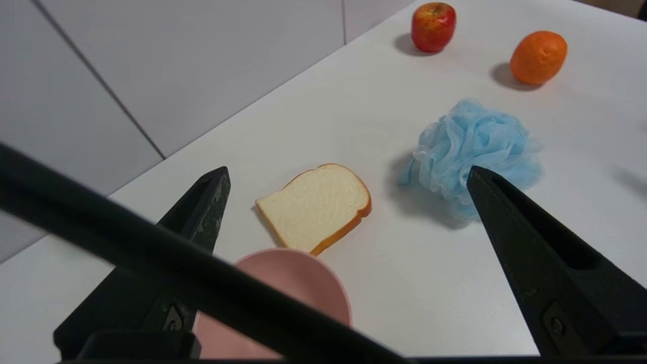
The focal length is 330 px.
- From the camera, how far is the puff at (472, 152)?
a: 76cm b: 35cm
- b
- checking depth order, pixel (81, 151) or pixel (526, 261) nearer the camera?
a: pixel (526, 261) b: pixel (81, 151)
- a
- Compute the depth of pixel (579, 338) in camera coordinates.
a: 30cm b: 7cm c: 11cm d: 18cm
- b
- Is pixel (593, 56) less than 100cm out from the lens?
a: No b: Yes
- b
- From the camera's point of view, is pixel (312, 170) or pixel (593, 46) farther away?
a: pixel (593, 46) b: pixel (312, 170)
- a
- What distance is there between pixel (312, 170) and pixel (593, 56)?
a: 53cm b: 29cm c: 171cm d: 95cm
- a
